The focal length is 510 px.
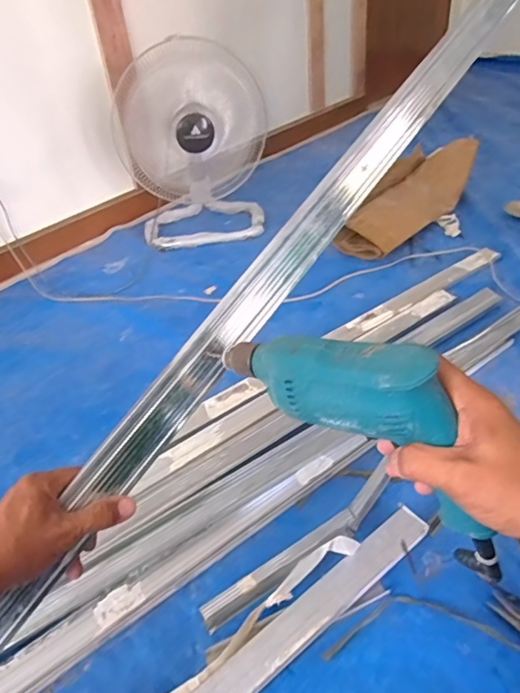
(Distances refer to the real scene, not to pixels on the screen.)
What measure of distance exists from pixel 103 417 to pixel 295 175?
130.5 cm

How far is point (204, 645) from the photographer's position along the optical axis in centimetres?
72.5

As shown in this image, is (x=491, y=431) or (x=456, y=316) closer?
(x=491, y=431)

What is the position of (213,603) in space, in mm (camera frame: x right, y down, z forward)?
(-64, 353, 707)

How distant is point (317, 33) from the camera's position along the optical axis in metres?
2.181

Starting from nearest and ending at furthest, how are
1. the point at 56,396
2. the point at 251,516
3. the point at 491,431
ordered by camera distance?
the point at 491,431 < the point at 251,516 < the point at 56,396

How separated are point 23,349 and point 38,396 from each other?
167mm

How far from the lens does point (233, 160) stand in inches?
64.56

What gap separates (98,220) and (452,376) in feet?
5.005

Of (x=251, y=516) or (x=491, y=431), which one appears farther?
(x=251, y=516)

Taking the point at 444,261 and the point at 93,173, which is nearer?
the point at 444,261

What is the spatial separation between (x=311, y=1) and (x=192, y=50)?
104.8cm

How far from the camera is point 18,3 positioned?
4.709 feet

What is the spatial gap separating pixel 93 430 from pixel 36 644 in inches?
16.19

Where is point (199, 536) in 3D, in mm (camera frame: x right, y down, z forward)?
(-96, 302, 819)

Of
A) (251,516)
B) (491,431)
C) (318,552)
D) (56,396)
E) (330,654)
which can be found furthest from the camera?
(56,396)

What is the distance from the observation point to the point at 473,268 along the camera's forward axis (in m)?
1.352

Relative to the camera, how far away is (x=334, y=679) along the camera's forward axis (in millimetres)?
665

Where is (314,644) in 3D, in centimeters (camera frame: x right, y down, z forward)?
(7.3, 39.9, 68.8)

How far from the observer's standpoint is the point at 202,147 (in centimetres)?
141.0

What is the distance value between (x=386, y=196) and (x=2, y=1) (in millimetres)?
1213

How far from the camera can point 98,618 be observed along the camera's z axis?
735mm

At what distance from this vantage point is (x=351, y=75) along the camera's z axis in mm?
2389
